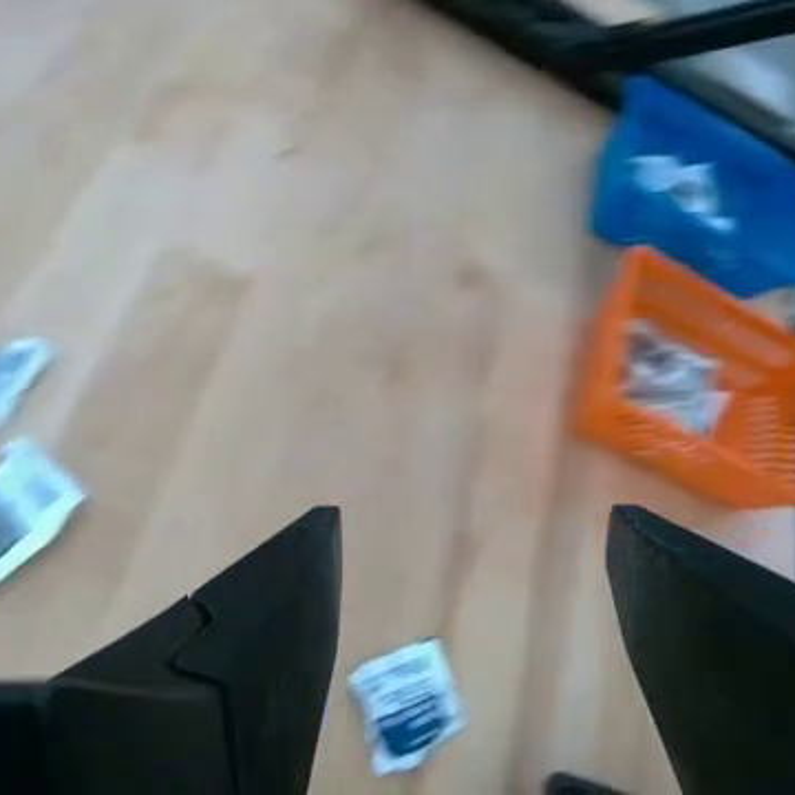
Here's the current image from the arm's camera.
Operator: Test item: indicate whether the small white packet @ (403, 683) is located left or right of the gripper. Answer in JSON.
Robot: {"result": "left"}
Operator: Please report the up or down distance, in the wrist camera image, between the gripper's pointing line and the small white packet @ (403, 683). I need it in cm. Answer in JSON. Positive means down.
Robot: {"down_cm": 16.8}
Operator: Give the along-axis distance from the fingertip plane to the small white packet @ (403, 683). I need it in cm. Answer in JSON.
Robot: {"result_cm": 15.8}
